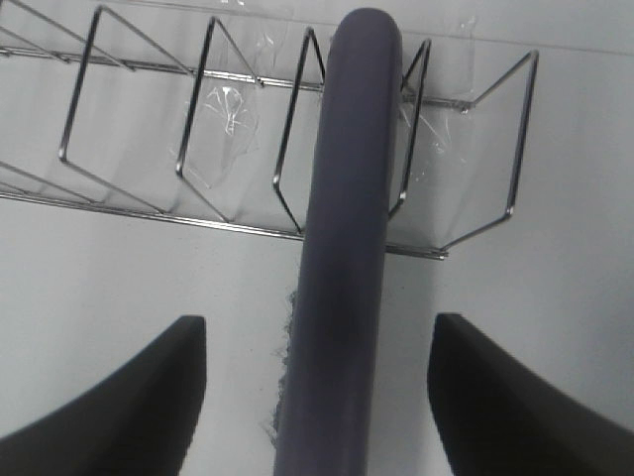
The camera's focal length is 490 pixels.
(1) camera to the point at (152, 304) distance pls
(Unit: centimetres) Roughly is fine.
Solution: 26 centimetres
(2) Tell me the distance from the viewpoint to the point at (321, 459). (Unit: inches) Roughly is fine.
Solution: 6 inches
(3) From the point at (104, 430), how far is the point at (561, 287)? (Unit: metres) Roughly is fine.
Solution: 0.24 metres
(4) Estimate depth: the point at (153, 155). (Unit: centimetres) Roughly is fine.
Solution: 27 centimetres
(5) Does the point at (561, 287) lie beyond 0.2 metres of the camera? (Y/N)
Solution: Y
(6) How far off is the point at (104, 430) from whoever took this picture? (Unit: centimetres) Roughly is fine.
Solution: 7 centimetres
